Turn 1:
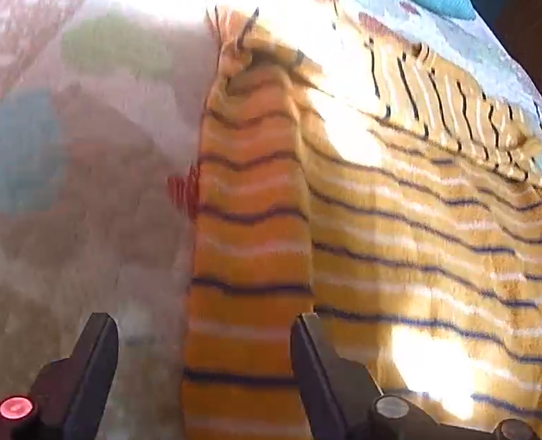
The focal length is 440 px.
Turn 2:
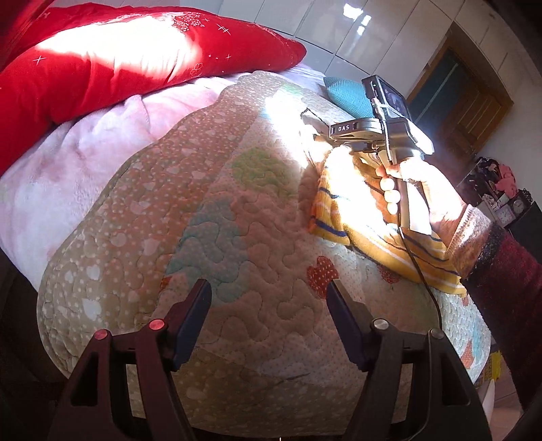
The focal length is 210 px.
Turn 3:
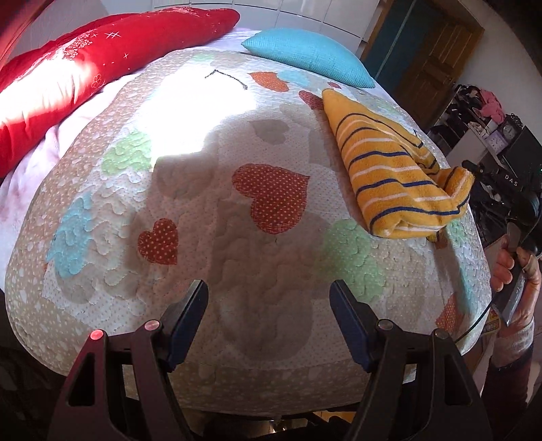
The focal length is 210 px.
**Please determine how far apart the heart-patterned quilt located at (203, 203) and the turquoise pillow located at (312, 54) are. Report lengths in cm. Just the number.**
58.3

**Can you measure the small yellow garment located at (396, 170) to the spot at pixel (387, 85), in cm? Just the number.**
342.3

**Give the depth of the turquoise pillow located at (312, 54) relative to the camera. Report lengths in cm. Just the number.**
45.4

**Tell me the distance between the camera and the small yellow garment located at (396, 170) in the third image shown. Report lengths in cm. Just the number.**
21.8

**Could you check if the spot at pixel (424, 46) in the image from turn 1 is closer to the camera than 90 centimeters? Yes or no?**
yes

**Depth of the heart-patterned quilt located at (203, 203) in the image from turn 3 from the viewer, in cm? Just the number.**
20.3

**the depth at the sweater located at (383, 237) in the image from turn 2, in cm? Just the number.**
22.1

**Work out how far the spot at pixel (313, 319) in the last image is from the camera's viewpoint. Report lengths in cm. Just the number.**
16.7

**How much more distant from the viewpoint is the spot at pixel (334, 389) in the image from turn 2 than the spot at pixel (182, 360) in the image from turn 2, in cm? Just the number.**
6.5

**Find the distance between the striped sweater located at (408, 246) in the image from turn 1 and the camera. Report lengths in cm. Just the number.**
27.3

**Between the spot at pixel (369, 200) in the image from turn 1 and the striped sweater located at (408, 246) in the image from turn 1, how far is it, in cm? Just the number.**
4.0

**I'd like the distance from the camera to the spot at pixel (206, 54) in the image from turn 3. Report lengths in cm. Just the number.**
43.3

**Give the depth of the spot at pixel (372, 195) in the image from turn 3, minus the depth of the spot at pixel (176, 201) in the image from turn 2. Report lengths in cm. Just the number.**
4.8

